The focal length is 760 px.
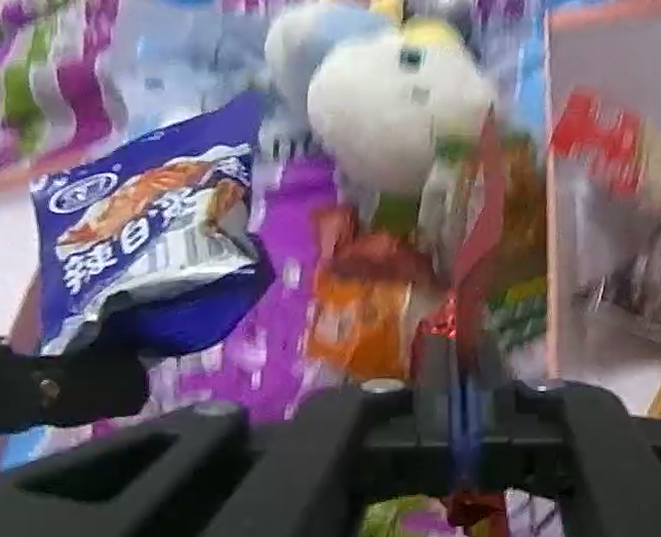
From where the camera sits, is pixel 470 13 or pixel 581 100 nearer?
pixel 581 100

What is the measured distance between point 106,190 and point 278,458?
260 mm

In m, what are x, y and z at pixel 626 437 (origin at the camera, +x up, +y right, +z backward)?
(-0.021, 0.034, -0.083)

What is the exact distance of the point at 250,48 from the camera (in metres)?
0.676

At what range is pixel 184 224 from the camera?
8.87 inches

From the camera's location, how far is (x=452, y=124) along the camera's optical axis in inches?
18.24

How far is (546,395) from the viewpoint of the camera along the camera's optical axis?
0.102m

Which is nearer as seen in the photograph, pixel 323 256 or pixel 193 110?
pixel 323 256

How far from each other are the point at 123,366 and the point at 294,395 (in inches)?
9.86

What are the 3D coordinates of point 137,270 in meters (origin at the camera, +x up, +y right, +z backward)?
(-0.001, -0.056, -0.217)

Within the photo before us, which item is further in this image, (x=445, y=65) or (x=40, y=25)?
(x=40, y=25)

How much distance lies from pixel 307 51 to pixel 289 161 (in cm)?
11.2

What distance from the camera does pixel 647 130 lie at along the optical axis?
395mm

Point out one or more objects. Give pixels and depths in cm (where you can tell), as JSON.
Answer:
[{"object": "plush toy", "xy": [388, 109], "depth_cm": 46.8}, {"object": "red packet", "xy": [480, 201]}, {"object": "orange packet", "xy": [357, 304], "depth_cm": 41.8}]

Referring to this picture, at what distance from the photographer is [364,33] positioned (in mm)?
541

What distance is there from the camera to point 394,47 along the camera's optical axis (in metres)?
0.487

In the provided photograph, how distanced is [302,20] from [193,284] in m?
0.398

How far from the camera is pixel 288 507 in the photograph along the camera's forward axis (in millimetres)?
72
